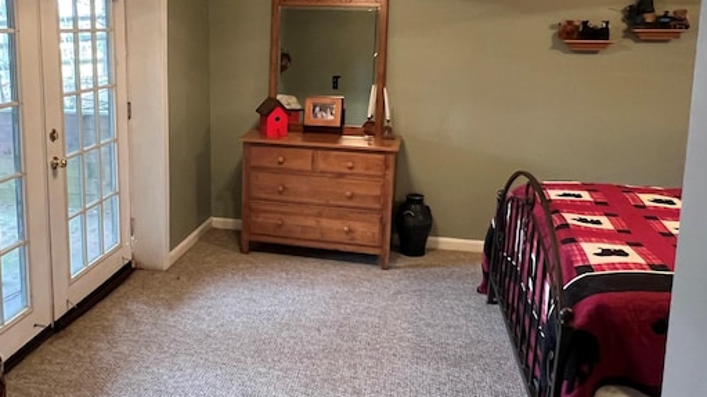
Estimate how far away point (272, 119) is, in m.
4.094
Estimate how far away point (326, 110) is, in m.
4.246
